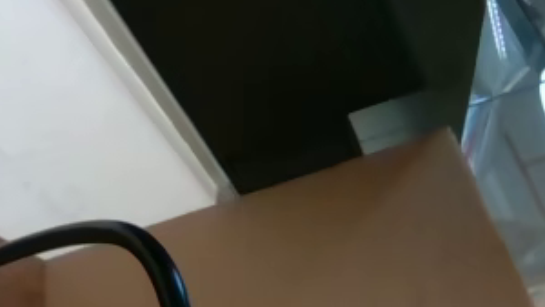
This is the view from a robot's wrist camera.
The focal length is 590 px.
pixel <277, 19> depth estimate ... 82 centimeters
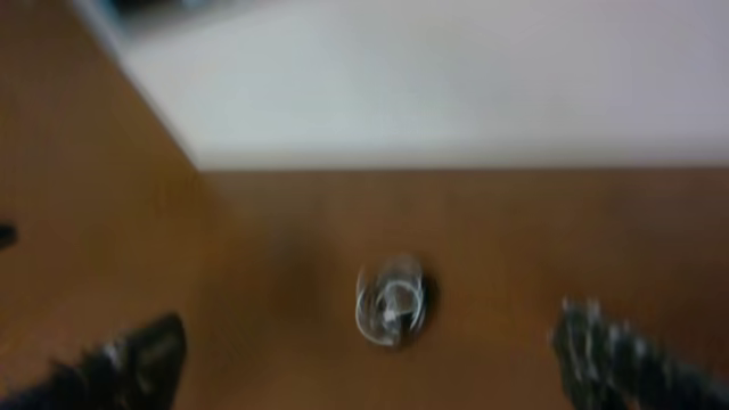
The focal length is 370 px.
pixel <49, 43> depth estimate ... 80 centimeters
